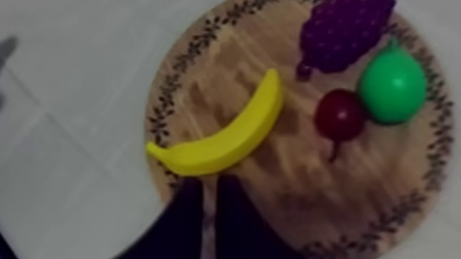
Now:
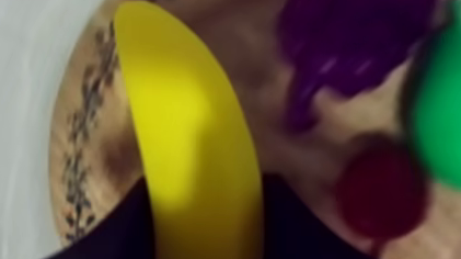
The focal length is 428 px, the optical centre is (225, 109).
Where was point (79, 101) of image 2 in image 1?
[186, 49]
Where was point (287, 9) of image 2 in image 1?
[308, 21]
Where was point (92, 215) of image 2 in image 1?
[172, 110]
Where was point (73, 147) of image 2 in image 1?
[174, 72]
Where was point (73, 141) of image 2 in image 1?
[175, 68]
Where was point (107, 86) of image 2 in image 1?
[205, 46]
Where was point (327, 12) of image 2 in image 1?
[326, 23]
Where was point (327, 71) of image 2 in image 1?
[320, 48]
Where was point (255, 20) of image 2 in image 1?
[291, 34]
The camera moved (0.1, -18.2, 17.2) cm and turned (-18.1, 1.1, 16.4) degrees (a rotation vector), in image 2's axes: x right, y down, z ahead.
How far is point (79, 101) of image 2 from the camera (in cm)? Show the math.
Same point in image 1: (186, 49)
Lens distortion: too large to triangulate
Estimated depth ≈ 24.8 cm
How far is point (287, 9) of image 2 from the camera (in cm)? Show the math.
Same point in image 1: (308, 21)
Lens distortion: small
Corrected for the turn = (308, 21) rotated by (18.1, -1.1, -16.4) degrees = (257, -156)
Disparity in y = -156 - 9 = -165 px
Pixels from centre = -156 - 109 = -265 px
Depth = (focal length * move down - pixels from centre * move ahead) / disparity = (428 * (-18.2) - (-265) * 17.2) / (-165) = (-7789.6 - (-4558)) / (-165) = -3231.6 / (-165) = 19.6 cm
